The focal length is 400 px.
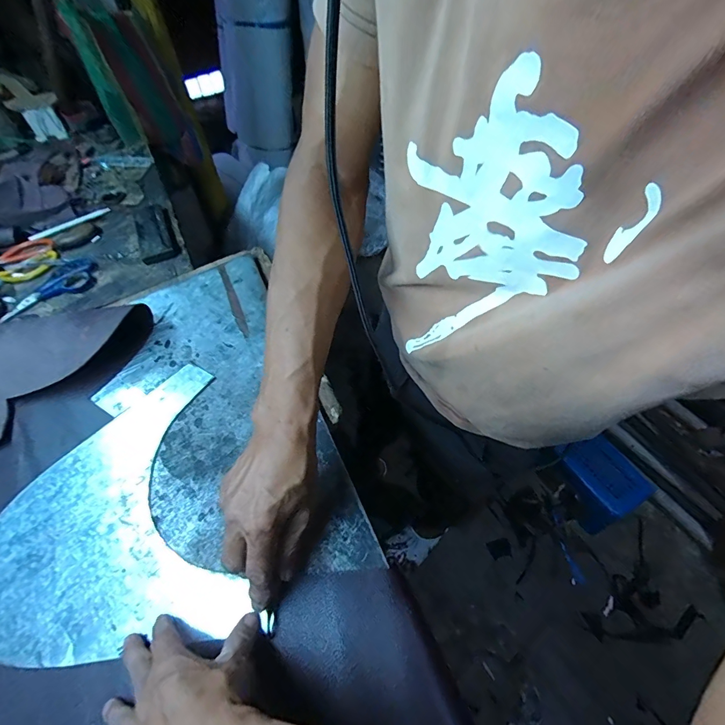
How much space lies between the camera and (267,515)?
312 mm

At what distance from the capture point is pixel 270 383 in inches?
13.77

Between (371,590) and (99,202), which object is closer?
(371,590)

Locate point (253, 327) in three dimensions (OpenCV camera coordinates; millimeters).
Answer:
(-142, -45, 526)

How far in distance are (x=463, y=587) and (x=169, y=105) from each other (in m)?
1.48

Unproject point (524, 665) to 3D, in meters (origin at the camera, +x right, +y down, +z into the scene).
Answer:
(0.410, 0.767, 1.022)

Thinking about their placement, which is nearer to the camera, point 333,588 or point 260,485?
point 260,485

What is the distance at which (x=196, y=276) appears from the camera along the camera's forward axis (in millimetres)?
581

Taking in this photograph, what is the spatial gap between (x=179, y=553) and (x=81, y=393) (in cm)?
24.4

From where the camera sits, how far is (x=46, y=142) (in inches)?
36.57

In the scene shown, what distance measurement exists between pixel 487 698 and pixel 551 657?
0.661ft

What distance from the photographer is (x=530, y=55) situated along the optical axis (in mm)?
161

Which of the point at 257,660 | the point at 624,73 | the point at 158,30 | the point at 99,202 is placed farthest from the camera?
the point at 158,30

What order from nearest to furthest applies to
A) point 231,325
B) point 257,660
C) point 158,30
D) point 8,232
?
point 257,660 < point 231,325 < point 8,232 < point 158,30

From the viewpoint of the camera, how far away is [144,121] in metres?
0.91

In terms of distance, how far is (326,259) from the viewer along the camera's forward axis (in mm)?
347

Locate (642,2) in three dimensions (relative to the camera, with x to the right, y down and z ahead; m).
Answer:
(0.089, -0.115, 0.128)

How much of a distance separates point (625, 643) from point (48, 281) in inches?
59.50

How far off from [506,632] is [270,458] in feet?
3.52

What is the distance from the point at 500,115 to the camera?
18.9 centimetres

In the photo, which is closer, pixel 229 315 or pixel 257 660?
pixel 257 660

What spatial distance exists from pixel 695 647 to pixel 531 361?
128.9 cm

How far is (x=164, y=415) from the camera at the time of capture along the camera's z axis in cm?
47.4
